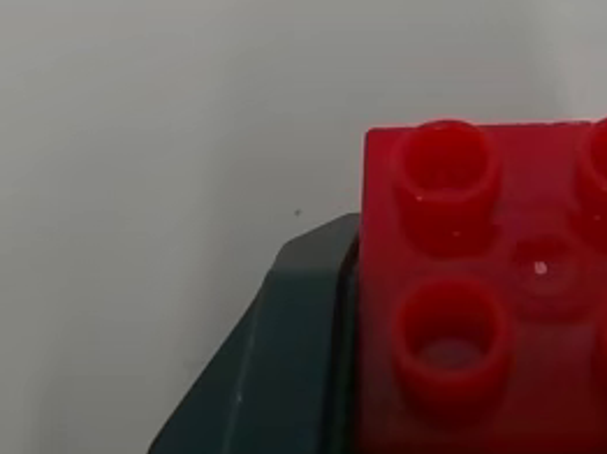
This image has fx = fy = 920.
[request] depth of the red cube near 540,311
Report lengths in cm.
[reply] 7.0 cm
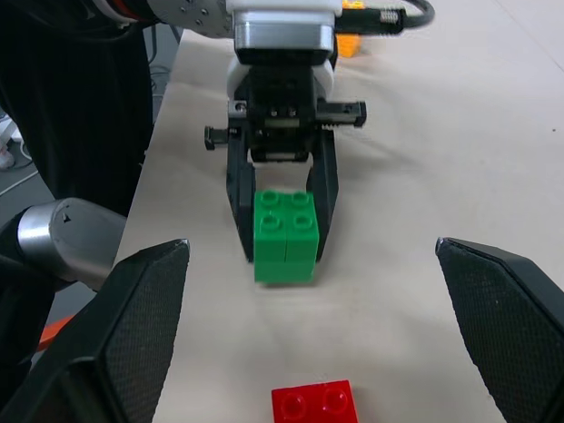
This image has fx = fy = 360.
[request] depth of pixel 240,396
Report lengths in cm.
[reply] 16.5 cm
